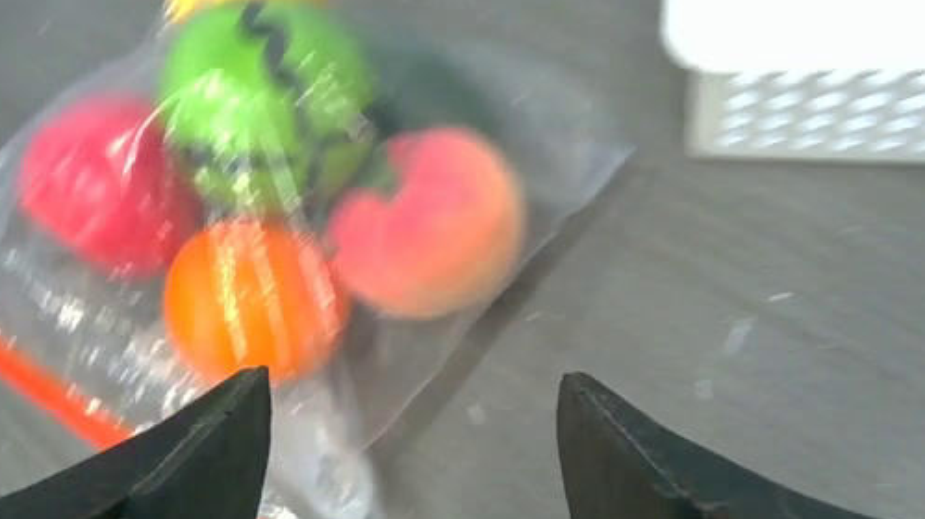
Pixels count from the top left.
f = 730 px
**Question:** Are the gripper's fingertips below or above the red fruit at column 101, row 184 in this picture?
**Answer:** below

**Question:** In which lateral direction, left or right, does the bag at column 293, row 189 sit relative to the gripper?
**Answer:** left

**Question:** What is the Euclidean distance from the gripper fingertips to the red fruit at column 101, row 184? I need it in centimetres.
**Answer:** 21.1

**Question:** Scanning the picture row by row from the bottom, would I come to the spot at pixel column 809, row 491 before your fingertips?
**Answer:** yes

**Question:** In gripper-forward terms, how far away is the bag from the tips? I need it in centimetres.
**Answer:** 12.7

